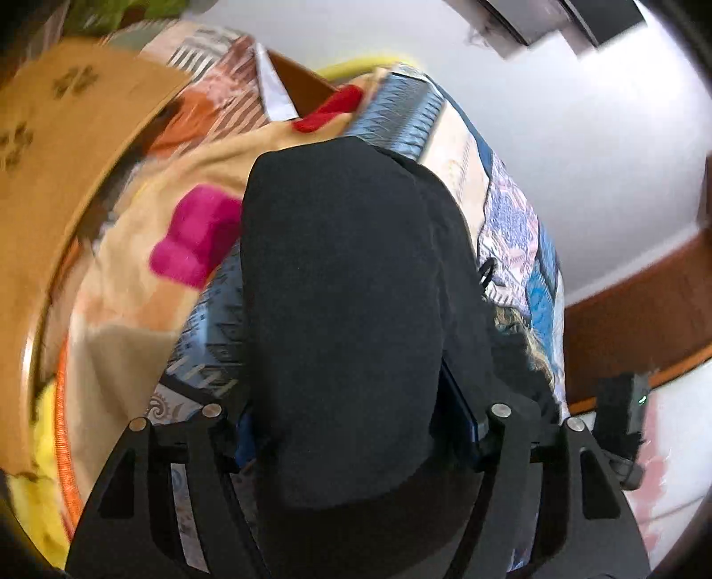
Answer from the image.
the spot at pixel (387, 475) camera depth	7.5 centimeters
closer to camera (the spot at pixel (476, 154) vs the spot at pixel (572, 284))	the spot at pixel (476, 154)
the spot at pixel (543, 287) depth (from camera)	48.6 centimeters
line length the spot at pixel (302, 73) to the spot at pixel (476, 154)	35.6 centimeters
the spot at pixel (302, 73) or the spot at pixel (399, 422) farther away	the spot at pixel (302, 73)
